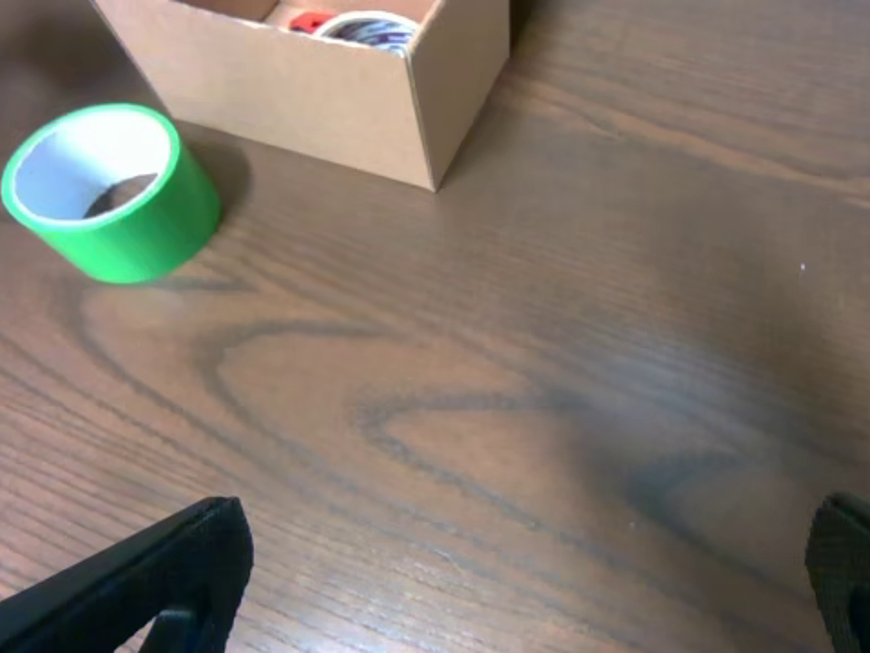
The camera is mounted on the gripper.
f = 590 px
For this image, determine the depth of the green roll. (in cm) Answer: 34.0 cm
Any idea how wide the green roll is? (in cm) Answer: 8.3 cm
